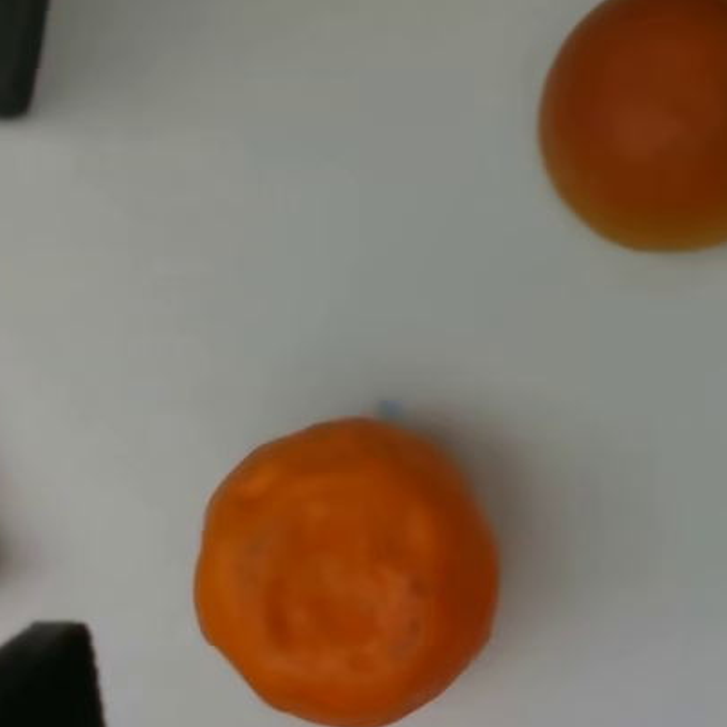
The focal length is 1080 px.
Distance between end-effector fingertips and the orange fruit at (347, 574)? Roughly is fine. 134 mm, roughly.
